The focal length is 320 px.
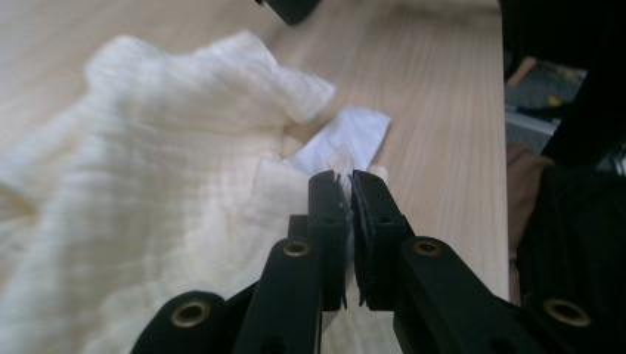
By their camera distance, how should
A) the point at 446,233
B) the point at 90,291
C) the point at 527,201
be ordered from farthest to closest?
the point at 527,201 > the point at 446,233 > the point at 90,291

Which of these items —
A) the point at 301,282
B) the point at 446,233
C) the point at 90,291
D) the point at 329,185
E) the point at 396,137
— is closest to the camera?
the point at 301,282

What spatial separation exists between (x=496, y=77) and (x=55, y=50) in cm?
29.4

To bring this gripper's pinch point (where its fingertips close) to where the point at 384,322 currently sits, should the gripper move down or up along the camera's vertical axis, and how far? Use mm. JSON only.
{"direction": "down", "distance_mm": 51}

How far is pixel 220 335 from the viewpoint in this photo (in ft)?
0.175

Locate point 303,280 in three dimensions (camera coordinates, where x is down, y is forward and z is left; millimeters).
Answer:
(20, 61, 2)

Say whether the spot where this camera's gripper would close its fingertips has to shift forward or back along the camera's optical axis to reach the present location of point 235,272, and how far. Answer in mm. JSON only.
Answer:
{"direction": "forward", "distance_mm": 20}

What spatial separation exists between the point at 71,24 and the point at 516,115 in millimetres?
1360

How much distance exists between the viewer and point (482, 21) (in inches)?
10.91

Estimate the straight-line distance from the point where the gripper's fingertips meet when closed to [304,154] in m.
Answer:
0.061

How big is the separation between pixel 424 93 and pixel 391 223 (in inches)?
6.40

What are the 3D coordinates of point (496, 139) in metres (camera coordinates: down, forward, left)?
(-0.023, 0.197, -0.113)

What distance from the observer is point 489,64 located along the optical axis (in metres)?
0.241

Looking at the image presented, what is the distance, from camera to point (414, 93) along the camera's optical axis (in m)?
0.212

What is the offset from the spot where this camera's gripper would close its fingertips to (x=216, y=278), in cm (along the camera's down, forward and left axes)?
(3.4, 1.9, 5.0)

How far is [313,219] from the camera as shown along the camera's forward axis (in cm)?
7.9

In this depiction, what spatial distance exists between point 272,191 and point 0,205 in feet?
0.388

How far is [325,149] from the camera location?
17.2 centimetres

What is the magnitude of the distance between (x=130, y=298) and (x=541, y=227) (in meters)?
0.264

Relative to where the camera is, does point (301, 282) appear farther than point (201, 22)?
No

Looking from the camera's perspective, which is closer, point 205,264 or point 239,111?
point 205,264

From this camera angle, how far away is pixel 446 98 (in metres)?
0.213

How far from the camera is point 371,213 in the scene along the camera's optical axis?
81 mm

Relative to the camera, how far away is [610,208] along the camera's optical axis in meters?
0.230

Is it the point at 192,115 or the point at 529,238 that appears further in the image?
the point at 529,238

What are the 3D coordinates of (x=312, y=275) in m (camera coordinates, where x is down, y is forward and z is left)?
(0.019, 0.062, 0.000)

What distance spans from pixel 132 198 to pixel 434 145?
16.1cm
